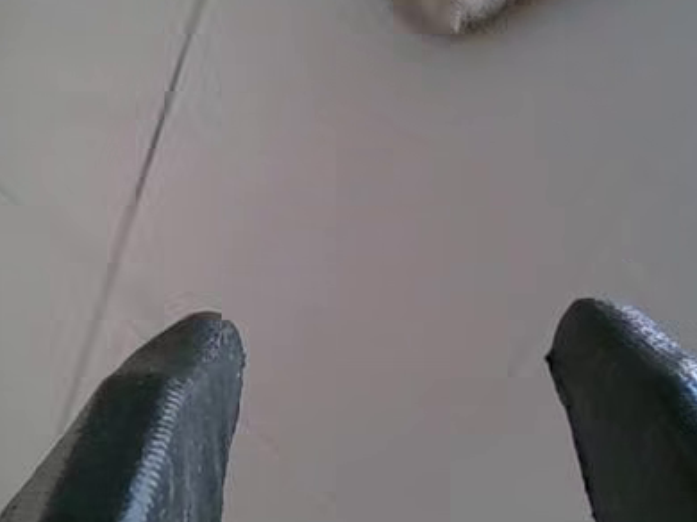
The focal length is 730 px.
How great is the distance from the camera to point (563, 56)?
9.22 inches

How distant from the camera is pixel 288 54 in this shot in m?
0.290

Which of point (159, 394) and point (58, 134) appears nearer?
point (159, 394)

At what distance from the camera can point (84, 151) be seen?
0.358 metres

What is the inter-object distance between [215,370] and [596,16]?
191 millimetres

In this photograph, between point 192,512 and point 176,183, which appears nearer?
point 192,512

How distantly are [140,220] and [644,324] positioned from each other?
29.4 centimetres

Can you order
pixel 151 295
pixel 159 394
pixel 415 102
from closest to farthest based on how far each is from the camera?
1. pixel 159 394
2. pixel 415 102
3. pixel 151 295

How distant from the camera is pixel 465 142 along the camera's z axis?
0.256 meters

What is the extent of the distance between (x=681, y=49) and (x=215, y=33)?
7.16 inches

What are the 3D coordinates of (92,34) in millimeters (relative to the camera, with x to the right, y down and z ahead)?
(-121, -107, 343)

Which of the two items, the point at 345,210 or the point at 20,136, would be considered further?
the point at 20,136

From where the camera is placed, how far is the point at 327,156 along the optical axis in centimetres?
28.8

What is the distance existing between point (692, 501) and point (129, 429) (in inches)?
2.01

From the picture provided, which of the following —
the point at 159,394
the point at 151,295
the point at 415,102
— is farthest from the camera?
the point at 151,295

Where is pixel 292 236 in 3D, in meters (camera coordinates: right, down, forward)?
(-0.024, -0.010, 0.304)

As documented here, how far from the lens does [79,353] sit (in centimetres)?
38.3

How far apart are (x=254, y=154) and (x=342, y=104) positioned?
4.8 cm

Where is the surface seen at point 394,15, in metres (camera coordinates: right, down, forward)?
(0.016, -0.087, 0.260)

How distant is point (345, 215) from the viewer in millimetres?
288

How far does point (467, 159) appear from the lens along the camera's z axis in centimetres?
25.7

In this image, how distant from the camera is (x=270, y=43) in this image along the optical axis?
0.964ft
